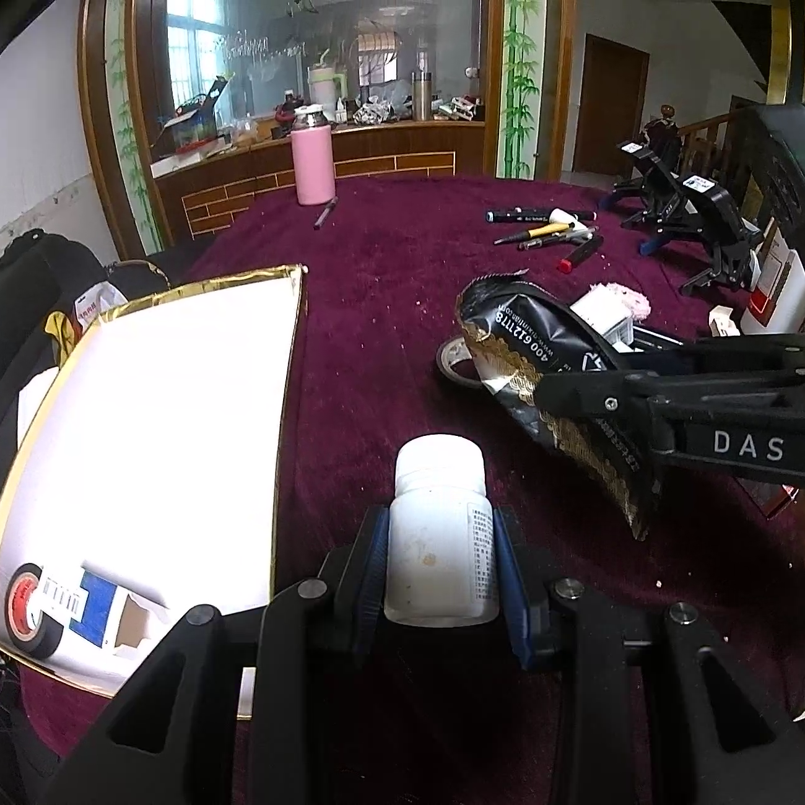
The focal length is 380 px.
Since the white pill bottle won't move, the gold-rimmed white box at <153, 433> must go to the right in the image to meet it.
toward the white pill bottle, the camera-relative depth direction for the gold-rimmed white box at <153, 433>: closer
Along the camera's depth axis, the pouch relative to the white pill bottle is farther.
Carrying the gold-rimmed white box at <153, 433> to the pouch means a horizontal move to the right in the frame.
Toward the pouch, the white pill bottle must move in the image in this vertical direction: up.
